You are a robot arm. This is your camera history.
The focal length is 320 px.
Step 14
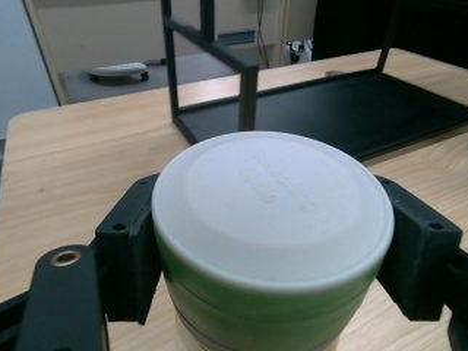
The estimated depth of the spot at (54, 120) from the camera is 494 millimeters.
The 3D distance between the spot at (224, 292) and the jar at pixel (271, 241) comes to 14 millimeters.
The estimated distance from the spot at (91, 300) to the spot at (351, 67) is 756 millimeters.
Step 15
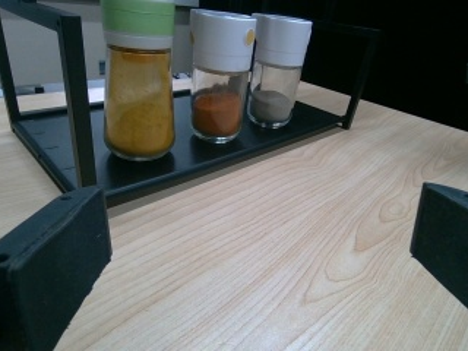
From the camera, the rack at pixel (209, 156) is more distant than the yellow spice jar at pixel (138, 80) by 67 millimeters.
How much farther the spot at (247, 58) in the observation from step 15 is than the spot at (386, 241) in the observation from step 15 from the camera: 70 millimeters.
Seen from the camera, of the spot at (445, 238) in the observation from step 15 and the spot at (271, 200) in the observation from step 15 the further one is the spot at (271, 200) in the observation from step 15.
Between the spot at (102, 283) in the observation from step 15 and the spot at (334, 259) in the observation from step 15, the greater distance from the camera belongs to the spot at (334, 259) in the observation from step 15.
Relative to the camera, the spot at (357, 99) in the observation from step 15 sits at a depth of 474 millimeters.
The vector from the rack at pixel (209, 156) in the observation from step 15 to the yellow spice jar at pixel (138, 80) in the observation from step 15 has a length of 108 millimeters.
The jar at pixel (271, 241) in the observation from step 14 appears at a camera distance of 68 millimeters.
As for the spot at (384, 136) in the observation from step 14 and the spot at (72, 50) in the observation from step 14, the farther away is the spot at (72, 50) in the observation from step 14.
